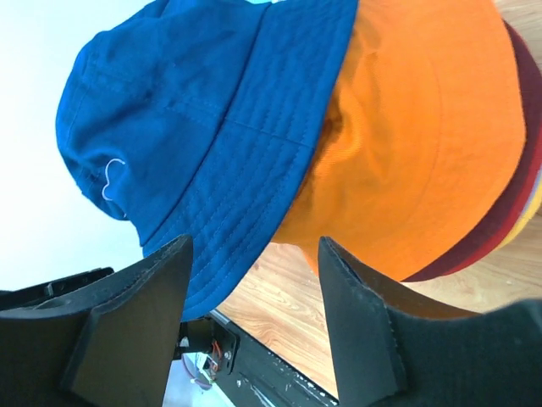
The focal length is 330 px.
If the left half of the photo were blacked out, could you still see the orange fabric hat at pixel column 422, row 140?
(A) yes (B) no
-> (A)
Which of the two gets the larger horizontal pixel coordinate, the navy hat at pixel column 192, row 108 or the orange fabric hat at pixel column 422, row 140?
(A) the navy hat (B) the orange fabric hat
-> (B)
